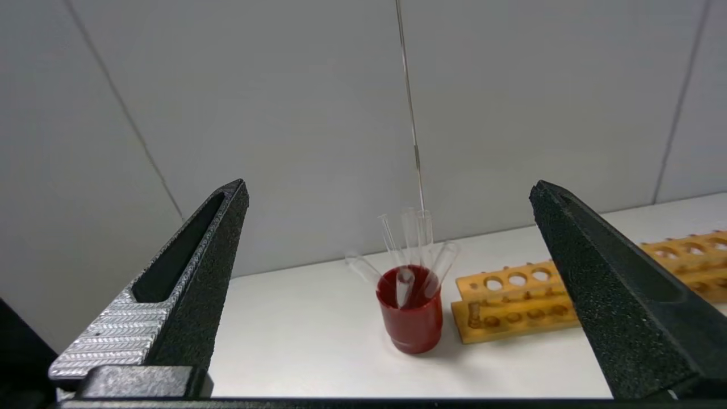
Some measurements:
**quick check: point (613, 376) or point (674, 66) closer to cam? Answer in a sentence.**
Of point (613, 376) and point (674, 66), the shallower in depth is point (613, 376).

**Say the depth of point (696, 229). [millimeters] Answer in a sentence.**
From the lens, point (696, 229) is about 570 mm away.

**How far from point (696, 229) is point (613, 376) in millimeters? Answer in a sentence.**
The real-world distance between point (613, 376) and point (696, 229) is approximately 678 mm.

**Is point (702, 53) more in the foreground than point (170, 375)?**
no

**Determine the distance from point (674, 66) to point (84, 303). [millimeters] Answer in a sentence.**
Measured point to point, point (674, 66) and point (84, 303) are 1094 mm apart.

